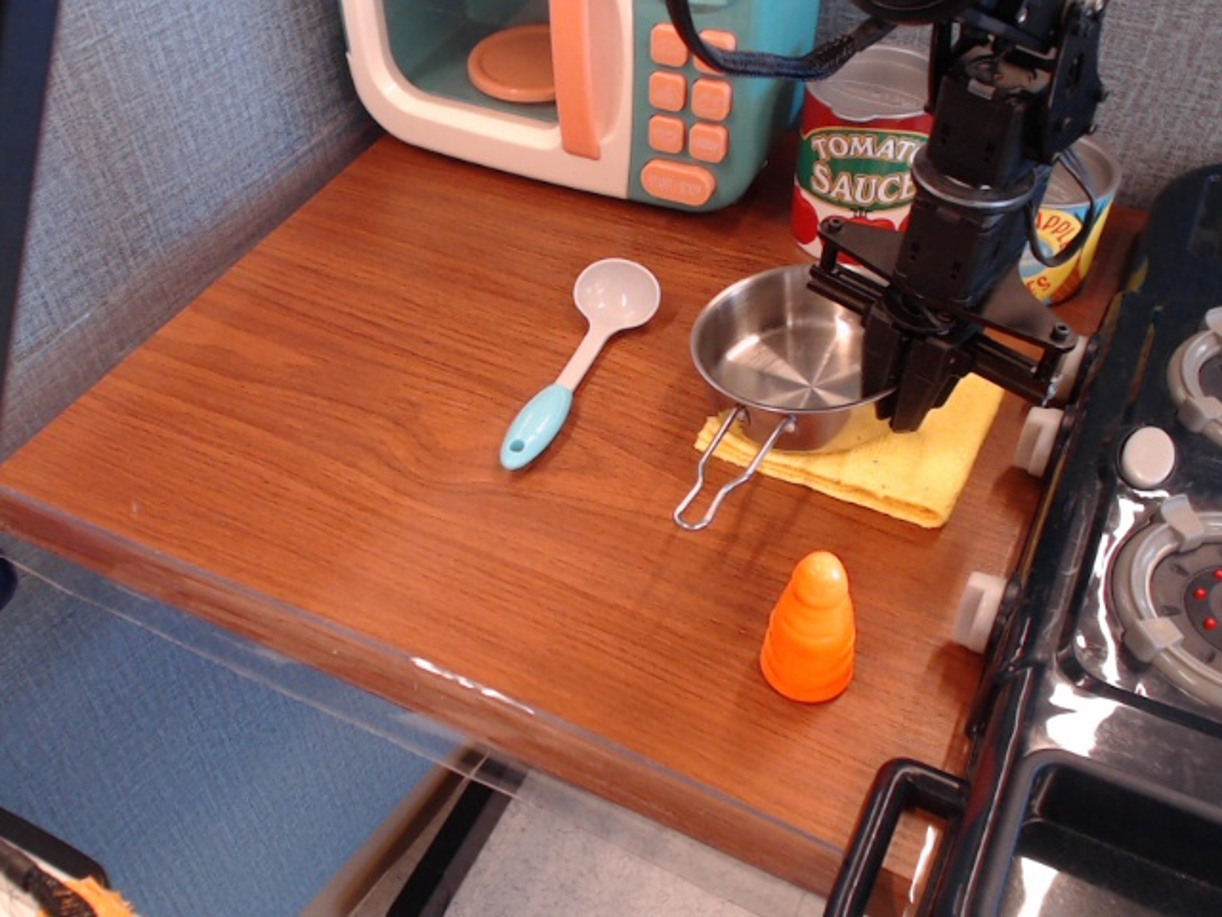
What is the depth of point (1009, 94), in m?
0.355
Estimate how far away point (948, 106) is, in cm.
37.2
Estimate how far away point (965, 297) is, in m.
0.407
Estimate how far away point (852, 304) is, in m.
0.451
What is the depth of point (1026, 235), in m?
0.422
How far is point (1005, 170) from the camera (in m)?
0.372
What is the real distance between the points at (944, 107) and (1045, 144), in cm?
3.4
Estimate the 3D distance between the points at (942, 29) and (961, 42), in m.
0.020
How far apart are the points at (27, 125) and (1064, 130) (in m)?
0.321
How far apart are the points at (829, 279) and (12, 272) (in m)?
0.349
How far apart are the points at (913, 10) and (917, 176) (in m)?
0.105
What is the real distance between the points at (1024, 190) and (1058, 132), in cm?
2.1
